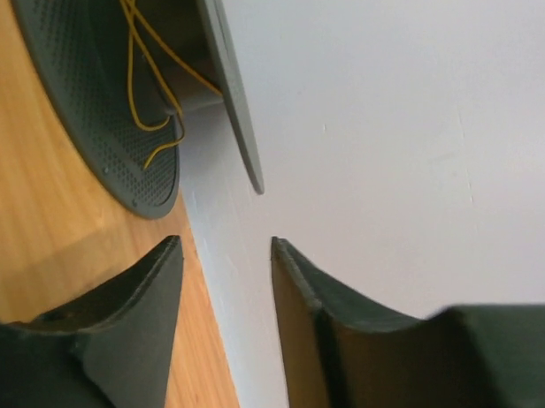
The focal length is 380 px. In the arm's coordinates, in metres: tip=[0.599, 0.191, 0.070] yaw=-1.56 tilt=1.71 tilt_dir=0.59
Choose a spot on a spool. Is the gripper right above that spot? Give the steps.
Spool: at (71, 18)
Spot straight below the gripper: (101, 271)
Offset right in the picture ≈ -0.104 m
Offset up in the picture ≈ 0.050 m
Picture right, in the arm's axes = (cos(yaw), sin(yaw)) = (cos(-1.56), sin(-1.56)) = (0.011, -1.000)
Picture up, in the arm's axes = (-sin(yaw), cos(yaw)) = (1.000, 0.011)
Move = offset right × picture right + offset up × picture up = -0.104 × (0.011, -1.000) + 0.050 × (1.000, 0.011) = (0.049, 0.105) m
Goal = tip + move = (0.599, 0.191) + (0.049, 0.105) = (0.648, 0.296) m
Length of the move = √(0.049² + 0.105²) = 0.116 m
Lined up (within 0.02 m)? 0.116 ≥ 0.02, so no
